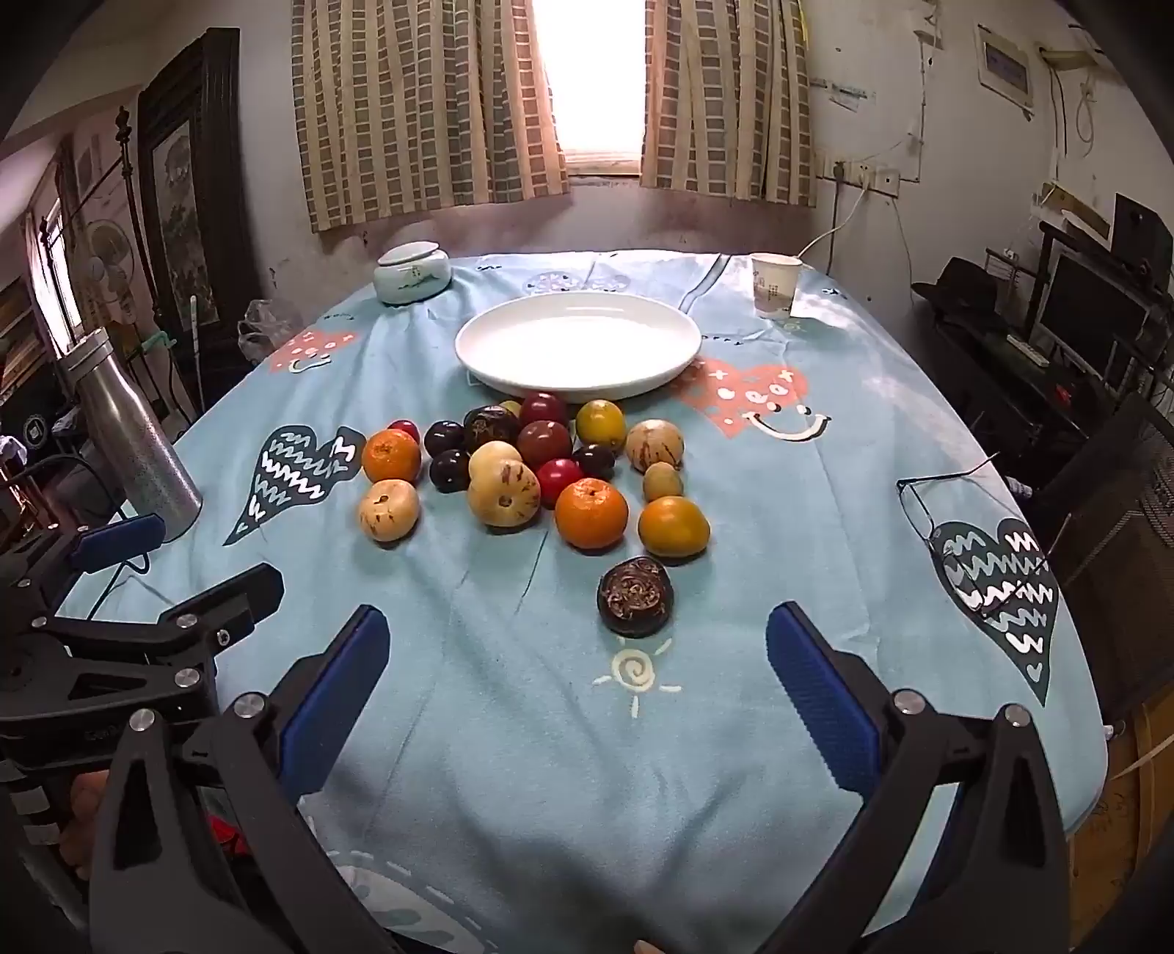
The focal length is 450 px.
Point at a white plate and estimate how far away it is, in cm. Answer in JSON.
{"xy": [577, 346], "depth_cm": 48.7}
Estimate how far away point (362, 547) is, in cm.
28.3
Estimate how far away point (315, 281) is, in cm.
134.5
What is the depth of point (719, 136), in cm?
81.7
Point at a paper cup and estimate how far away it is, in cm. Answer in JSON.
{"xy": [776, 273], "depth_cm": 50.0}
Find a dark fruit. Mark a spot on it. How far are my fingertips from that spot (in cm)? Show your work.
Where the fingertips would meet: at (584, 604), depth ≈ 12.9 cm
Dark fruit: at (633, 597), depth ≈ 22.7 cm
Forward = object depth - fingertip depth = 22.7 - 12.9 = 9.8 cm
Right of the fingertips ≈ 2.6 cm
Down from the fingertips ≈ 2.5 cm
Total distance = √(forward² + right² + down²) = √(9.8² + 2.6² + 2.5²) = 10.4 cm
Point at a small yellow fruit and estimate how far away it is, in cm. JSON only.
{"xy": [662, 481], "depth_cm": 29.4}
